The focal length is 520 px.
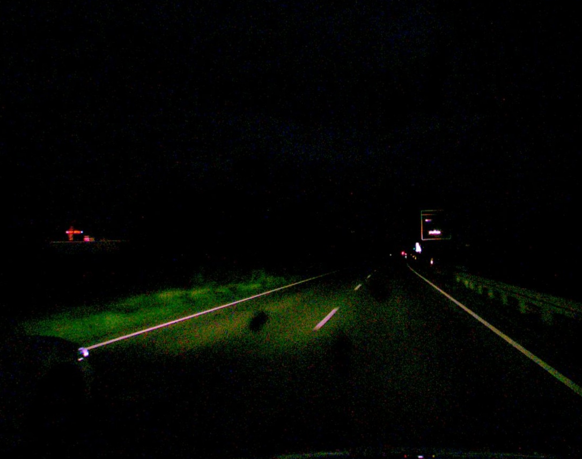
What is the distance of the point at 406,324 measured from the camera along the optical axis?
10.9 m

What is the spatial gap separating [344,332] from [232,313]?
4.97 m

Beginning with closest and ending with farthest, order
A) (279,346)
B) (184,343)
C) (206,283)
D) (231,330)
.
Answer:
1. (279,346)
2. (184,343)
3. (231,330)
4. (206,283)

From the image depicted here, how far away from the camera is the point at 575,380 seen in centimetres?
552

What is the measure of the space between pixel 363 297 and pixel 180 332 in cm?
849

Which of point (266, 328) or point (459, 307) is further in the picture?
point (459, 307)

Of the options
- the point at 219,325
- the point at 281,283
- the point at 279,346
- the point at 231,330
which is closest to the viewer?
the point at 279,346

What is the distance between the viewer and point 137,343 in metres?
9.72

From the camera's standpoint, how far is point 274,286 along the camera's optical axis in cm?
2526

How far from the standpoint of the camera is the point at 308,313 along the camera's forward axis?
44.4 ft

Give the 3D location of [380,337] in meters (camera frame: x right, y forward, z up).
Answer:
(1.59, 9.26, -1.94)

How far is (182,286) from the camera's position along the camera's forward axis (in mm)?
19213

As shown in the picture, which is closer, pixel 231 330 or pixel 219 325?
pixel 231 330

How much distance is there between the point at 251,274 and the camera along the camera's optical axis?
2675 centimetres

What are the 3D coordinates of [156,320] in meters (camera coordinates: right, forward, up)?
(-3.13, 12.99, -2.12)

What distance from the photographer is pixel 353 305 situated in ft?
50.7

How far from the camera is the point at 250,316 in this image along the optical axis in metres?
13.2

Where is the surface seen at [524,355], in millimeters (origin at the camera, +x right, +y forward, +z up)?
(3351, 7032, -1804)

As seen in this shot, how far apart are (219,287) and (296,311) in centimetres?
663

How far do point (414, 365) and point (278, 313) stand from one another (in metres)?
7.37

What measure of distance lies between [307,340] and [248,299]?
978 cm

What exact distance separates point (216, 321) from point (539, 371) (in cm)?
808

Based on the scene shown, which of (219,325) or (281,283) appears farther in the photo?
(281,283)
